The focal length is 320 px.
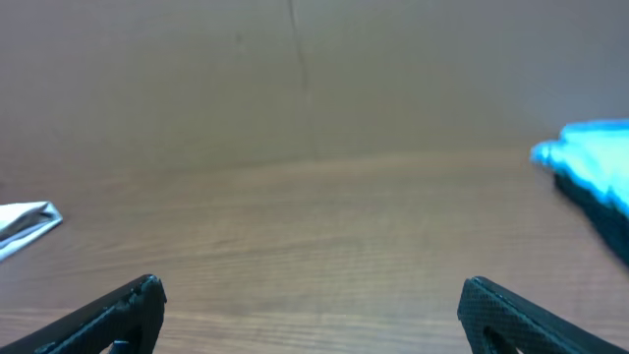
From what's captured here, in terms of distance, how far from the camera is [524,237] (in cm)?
35.9

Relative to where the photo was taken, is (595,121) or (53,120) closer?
(595,121)

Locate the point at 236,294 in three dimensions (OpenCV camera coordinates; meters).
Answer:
(-0.083, 0.131, 0.351)

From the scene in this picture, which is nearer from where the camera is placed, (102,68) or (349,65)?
(349,65)

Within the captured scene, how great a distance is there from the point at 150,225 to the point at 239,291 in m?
0.245

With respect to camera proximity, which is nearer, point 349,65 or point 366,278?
point 366,278

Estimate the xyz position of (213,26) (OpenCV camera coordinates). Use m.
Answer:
(-0.169, -0.259, 0.548)

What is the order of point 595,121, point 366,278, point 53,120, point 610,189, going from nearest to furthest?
1. point 366,278
2. point 610,189
3. point 595,121
4. point 53,120

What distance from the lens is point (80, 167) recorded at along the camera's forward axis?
0.744 m

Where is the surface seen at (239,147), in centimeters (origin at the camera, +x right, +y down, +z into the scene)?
(-15.0, -5.7, 65.9)

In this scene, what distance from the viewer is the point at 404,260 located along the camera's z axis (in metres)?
0.357

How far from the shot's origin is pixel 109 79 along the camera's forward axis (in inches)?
24.47

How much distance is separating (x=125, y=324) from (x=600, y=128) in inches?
27.54

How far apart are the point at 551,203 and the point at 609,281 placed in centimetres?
13.3

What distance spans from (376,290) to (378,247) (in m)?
0.067

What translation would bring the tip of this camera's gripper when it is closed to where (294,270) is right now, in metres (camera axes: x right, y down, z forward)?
(-0.020, 0.076, 0.276)

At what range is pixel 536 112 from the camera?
1.808 ft

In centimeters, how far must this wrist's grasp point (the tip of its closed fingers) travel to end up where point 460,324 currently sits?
24.4

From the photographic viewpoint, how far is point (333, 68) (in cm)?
55.7

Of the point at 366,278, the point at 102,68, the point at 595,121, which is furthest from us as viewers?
the point at 102,68

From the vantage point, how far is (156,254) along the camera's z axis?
44.0cm

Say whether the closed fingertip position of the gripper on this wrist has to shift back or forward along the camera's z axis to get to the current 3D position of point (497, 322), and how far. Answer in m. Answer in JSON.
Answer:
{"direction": "back", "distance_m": 0.018}

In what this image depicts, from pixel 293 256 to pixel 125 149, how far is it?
0.521 metres

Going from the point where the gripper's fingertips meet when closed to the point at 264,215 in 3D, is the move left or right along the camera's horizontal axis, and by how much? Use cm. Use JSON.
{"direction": "left", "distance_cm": 7.1}

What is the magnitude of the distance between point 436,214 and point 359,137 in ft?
0.793

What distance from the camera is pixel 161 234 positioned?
1.593 ft

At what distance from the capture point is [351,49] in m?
0.539
